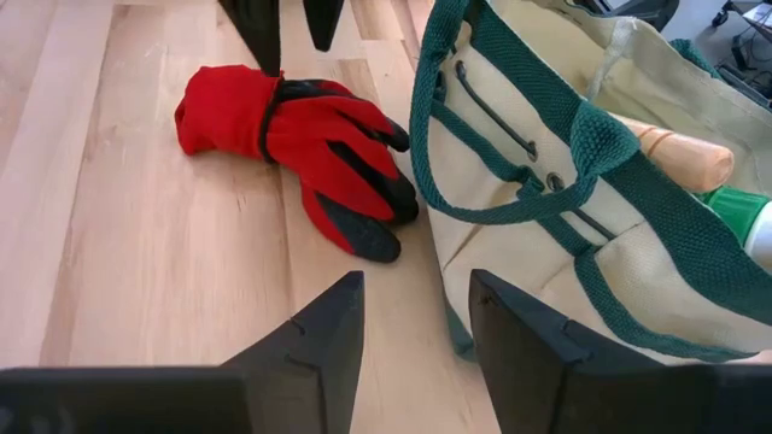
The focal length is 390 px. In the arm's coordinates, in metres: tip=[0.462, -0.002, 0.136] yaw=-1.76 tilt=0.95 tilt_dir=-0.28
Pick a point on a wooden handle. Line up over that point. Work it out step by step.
Wooden handle: at (695, 162)
Where the gripper would land: (370, 384)
Gap right in the image: about 0.094 m
Gap up in the image: about 0.043 m
Image right, in the arm's axes = (cos(yaw), sin(yaw)) = (cos(-1.76), sin(-1.76)) = (-0.188, -0.982)
Image up, in the arm's axes = (-sin(yaw), cos(yaw)) = (0.982, -0.188)
Move = gap right * image right + gap up * image up = 0.094 * (-0.188, -0.982) + 0.043 * (0.982, -0.188) = (0.025, -0.100) m
New position = tip + move = (0.462, -0.002) + (0.025, -0.100) = (0.487, -0.102) m
Length of the move = sqrt(0.025^2 + (-0.100)^2) = 0.103 m
Lined up before the move (within 0.02 m)? 0.103 >= 0.02, so no
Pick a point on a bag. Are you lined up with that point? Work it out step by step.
Bag: at (559, 212)
Where the gripper would land: (370, 384)
Gap right in the image: about 0.061 m
Gap up in the image: about 0.042 m
Image right, in the arm's axes = (cos(yaw), sin(yaw)) = (cos(-1.76), sin(-1.76)) = (-0.188, -0.982)
Image up, in the arm's axes = (-sin(yaw), cos(yaw)) = (0.982, -0.188)
Move = gap right * image right + gap up * image up = 0.061 * (-0.188, -0.982) + 0.042 * (0.982, -0.188) = (0.030, -0.068) m
New position = tip + move = (0.462, -0.002) + (0.030, -0.068) = (0.492, -0.070) m
Length of the move = sqrt(0.030^2 + (-0.068)^2) = 0.074 m
Lined up (within 0.02 m)? 0.074 >= 0.02, so no
